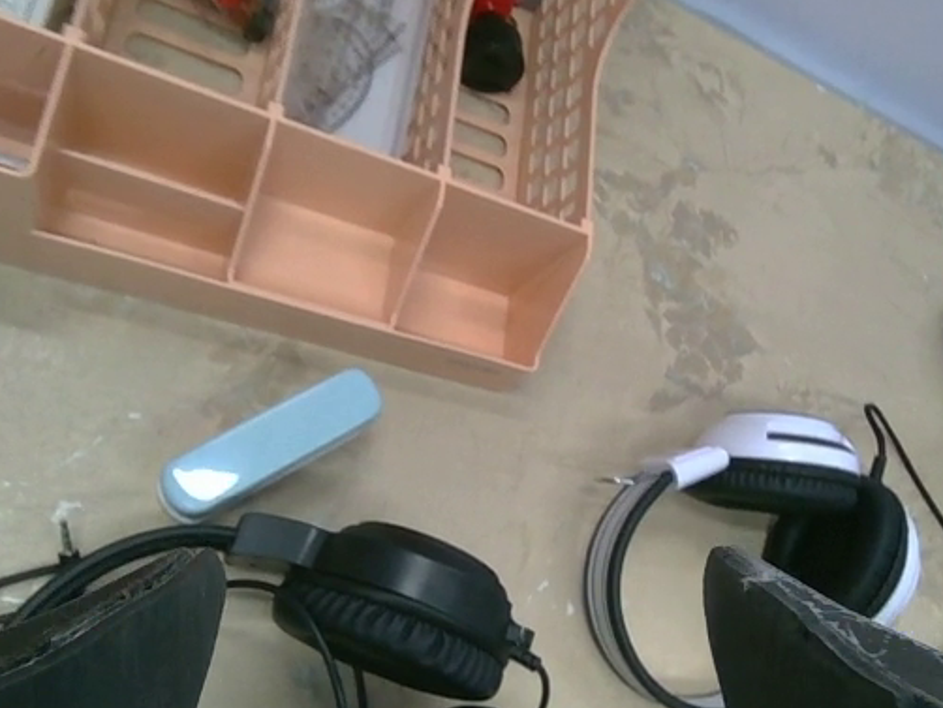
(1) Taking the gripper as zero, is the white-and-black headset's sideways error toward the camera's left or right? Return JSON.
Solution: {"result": "right"}
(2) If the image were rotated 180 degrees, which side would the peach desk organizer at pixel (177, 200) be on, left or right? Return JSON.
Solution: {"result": "right"}
